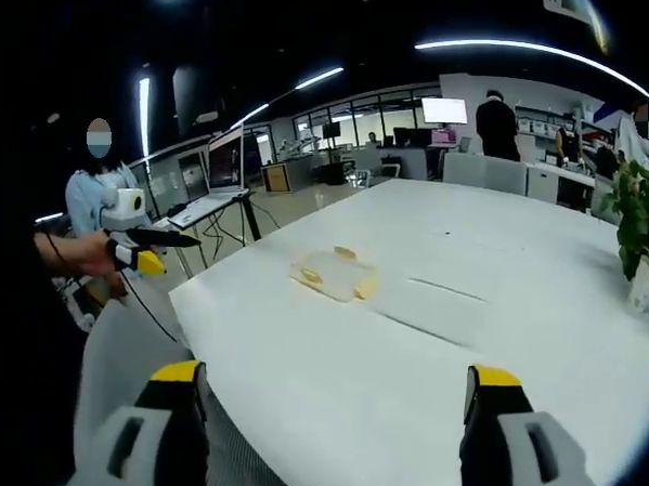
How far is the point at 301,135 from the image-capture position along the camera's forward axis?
603.7 centimetres

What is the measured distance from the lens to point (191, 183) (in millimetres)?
5117

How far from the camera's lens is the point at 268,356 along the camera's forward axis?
29.2 centimetres

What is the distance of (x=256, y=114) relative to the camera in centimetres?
553.5

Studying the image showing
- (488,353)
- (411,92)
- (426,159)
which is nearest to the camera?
(488,353)

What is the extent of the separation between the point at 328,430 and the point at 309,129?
21.739 ft

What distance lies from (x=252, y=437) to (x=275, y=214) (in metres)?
3.752

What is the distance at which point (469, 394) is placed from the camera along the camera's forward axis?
0.229 feet

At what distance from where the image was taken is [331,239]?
614 millimetres

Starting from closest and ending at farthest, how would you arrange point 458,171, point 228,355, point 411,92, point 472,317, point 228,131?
point 472,317
point 228,355
point 228,131
point 458,171
point 411,92

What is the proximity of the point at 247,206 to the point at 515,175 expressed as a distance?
4.086ft

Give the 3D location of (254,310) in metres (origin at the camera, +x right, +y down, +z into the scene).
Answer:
(-0.133, 0.124, 0.399)

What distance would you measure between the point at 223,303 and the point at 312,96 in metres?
6.655

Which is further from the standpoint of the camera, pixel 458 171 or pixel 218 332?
pixel 458 171

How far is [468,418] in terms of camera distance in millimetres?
56

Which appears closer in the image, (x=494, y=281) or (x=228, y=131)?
(x=494, y=281)

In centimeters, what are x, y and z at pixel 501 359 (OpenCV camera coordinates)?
(22.6, 14.7, 19.7)

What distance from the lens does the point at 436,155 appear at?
154.03 inches

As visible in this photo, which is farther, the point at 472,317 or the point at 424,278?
the point at 424,278

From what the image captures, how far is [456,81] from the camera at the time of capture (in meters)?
3.404

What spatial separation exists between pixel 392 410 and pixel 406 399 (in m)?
0.021

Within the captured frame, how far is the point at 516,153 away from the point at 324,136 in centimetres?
393.5

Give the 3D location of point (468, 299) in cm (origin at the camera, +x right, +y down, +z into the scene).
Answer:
(23.7, 9.0, 31.3)
